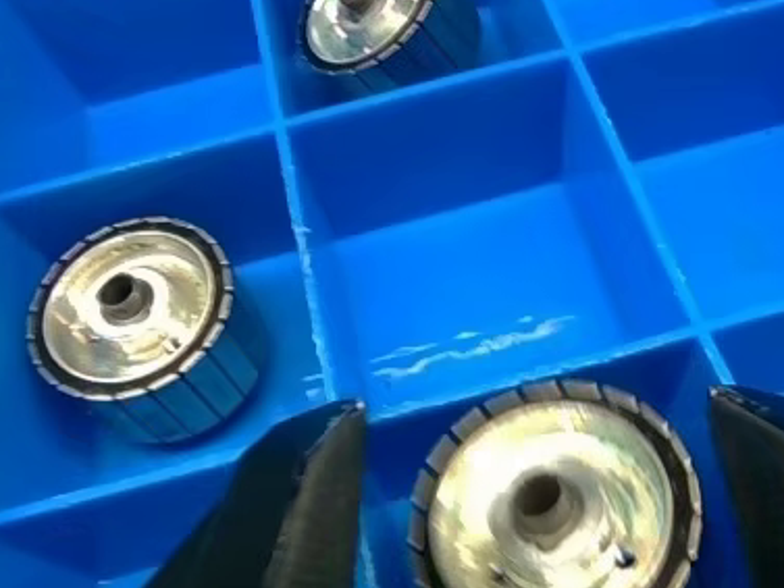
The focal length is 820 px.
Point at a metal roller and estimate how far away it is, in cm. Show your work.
Location: (146, 331)
Endpoints: (61, 258), (246, 396)
Apparent size = √((246 − 61)² + (396 − 258)²) = 231 px
Physical size ≈ 3.8 cm
Distance = focal length × physical size ÷ apparent size = 820 × 3.8 ÷ 231 = 13.5 cm
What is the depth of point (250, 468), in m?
0.09
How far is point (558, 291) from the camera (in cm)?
15.2
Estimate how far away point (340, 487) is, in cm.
9.6
